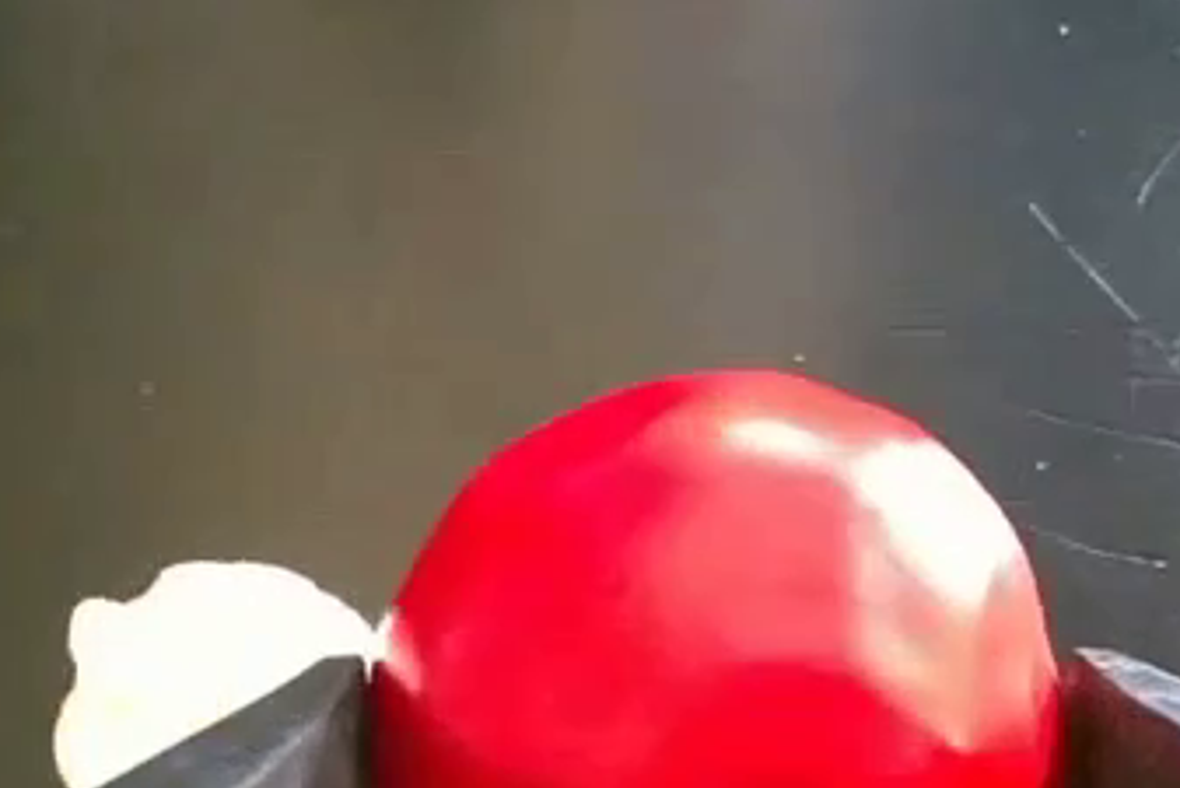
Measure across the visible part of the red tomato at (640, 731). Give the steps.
Real size: about 5.9 cm
Edge pixels: (379, 731), (1059, 731)
Apparent size = 1059 - 379 = 680 px
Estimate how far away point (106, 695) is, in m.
0.14
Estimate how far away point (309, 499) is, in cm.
15.3
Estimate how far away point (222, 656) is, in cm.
14.6
